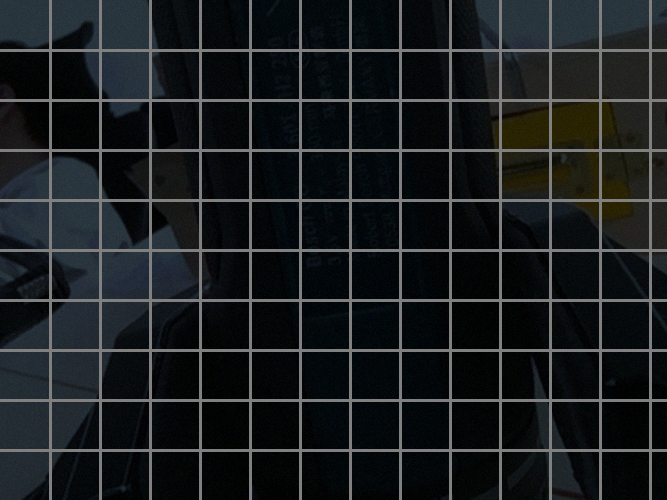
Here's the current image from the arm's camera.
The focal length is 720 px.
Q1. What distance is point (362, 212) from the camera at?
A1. 7.2 cm

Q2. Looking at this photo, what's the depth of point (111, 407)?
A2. 7.3 cm

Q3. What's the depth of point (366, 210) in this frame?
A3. 7.2 cm

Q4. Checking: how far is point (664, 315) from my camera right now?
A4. 6.6 cm

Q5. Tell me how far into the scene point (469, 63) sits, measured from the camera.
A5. 7.3 cm

